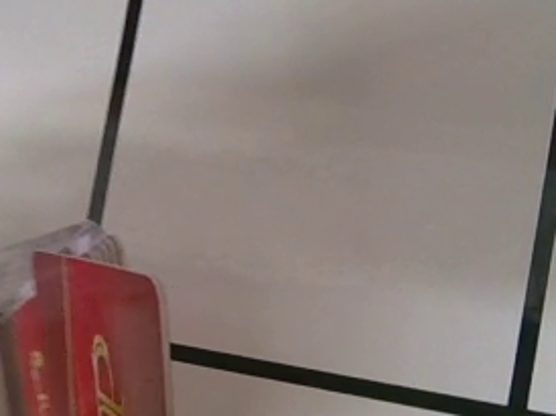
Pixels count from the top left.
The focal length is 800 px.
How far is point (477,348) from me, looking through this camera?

About 178 mm.

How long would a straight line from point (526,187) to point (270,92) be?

About 60 mm.

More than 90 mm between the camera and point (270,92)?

Yes.

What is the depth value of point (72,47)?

About 199 mm.

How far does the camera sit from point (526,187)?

About 184 mm.

